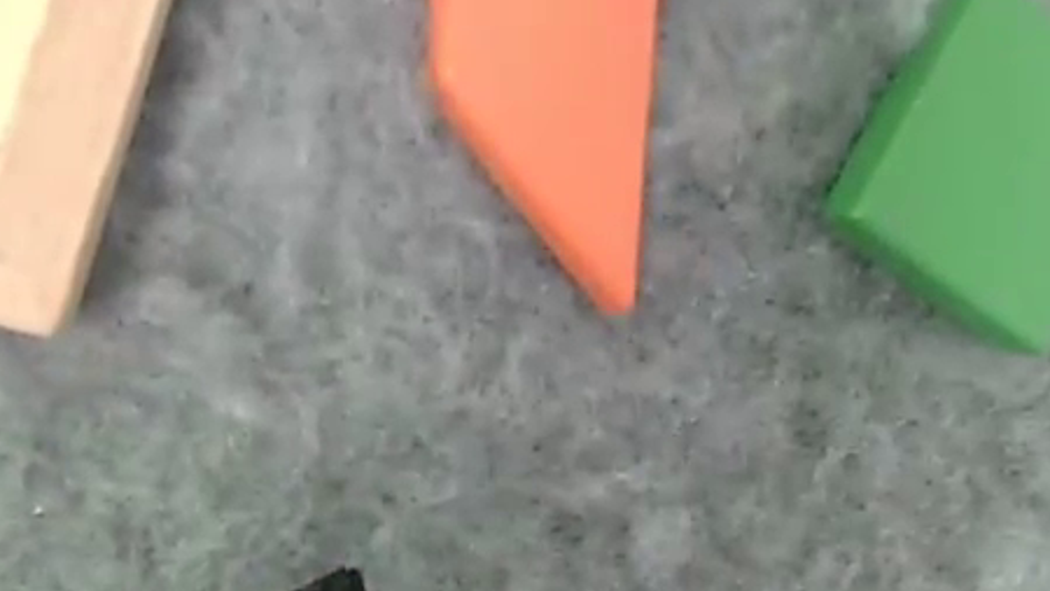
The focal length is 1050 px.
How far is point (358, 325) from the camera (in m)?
0.126
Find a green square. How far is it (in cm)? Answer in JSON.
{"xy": [992, 157], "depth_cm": 13.2}
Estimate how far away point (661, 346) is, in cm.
13.6
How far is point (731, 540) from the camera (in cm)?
14.2
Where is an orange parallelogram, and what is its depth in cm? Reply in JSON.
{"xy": [549, 66], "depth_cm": 11.8}
